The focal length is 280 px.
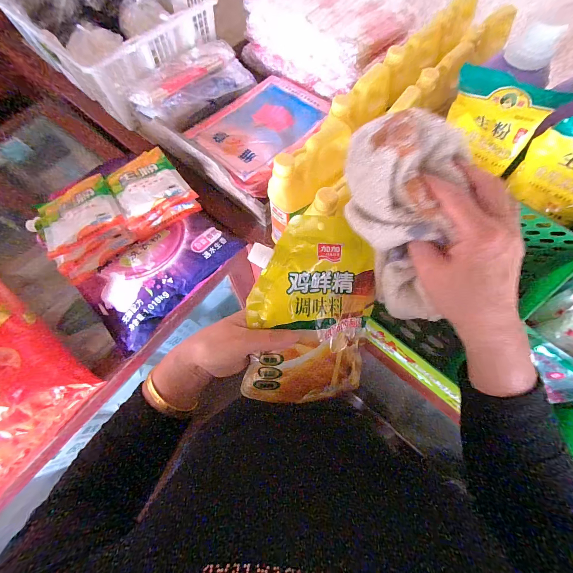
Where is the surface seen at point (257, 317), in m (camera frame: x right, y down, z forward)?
(-0.030, 0.033, 0.295)

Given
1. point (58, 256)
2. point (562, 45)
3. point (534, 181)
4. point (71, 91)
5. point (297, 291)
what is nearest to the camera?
point (297, 291)

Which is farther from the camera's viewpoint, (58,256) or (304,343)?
(58,256)

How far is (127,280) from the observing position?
0.493 m

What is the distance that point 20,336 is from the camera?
1.471ft

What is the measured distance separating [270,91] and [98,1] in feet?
1.522

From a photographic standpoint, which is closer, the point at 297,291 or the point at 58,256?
the point at 297,291

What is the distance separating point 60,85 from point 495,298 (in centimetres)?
106.7

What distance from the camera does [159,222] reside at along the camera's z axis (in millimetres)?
540

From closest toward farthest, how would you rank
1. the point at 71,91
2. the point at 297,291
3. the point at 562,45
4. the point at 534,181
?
the point at 297,291, the point at 534,181, the point at 71,91, the point at 562,45

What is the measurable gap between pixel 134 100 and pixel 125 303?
1.528 feet

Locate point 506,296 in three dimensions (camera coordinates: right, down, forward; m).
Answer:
(0.179, 0.008, 0.232)

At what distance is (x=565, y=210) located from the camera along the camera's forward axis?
384 millimetres

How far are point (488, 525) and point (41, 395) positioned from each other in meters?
0.603

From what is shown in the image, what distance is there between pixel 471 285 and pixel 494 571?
303mm

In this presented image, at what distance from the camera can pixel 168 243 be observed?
51.9cm

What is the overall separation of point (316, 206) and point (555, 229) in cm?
30.4

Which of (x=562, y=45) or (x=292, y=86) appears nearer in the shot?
(x=292, y=86)

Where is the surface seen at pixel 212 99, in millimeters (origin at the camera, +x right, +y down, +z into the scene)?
(-165, -414, 630)

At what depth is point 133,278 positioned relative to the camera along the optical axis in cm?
49.3

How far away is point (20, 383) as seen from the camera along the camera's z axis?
0.410 meters

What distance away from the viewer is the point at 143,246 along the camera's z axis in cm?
51.9

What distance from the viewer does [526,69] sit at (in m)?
0.409
